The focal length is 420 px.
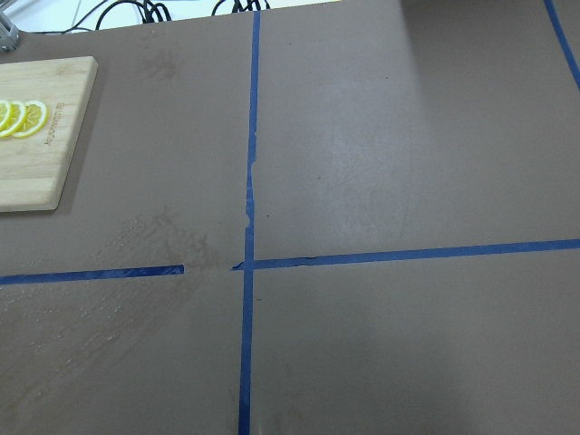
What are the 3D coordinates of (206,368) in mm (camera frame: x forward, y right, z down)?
(402, -81, 146)

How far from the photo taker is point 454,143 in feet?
1.580

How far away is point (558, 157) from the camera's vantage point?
0.459m

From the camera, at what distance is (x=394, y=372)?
38.2 cm

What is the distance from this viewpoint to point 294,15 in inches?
23.84

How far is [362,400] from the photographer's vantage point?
37.5cm

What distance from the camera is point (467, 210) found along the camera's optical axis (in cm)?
44.3

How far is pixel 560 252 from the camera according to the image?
413 mm

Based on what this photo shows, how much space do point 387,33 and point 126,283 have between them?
461mm

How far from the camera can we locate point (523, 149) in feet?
1.536

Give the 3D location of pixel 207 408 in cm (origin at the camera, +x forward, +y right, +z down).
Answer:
(38.6, -7.6, 17.7)

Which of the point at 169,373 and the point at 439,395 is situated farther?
the point at 169,373

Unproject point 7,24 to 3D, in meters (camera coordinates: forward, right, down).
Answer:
(0.615, -0.419, -0.283)

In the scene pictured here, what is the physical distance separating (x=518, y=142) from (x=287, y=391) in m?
0.368

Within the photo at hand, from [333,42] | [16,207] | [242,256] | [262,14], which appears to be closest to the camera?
[242,256]

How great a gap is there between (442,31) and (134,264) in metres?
0.490

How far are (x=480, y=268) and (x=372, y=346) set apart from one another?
13.4 centimetres

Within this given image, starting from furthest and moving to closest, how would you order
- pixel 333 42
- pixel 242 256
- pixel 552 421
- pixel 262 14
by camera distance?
pixel 262 14 → pixel 333 42 → pixel 242 256 → pixel 552 421

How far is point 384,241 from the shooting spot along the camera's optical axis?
43.9 centimetres

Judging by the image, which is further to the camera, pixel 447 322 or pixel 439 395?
pixel 447 322

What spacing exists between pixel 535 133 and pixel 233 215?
355mm

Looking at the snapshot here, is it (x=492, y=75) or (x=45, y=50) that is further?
(x=45, y=50)

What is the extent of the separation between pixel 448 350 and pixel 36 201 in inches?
18.83
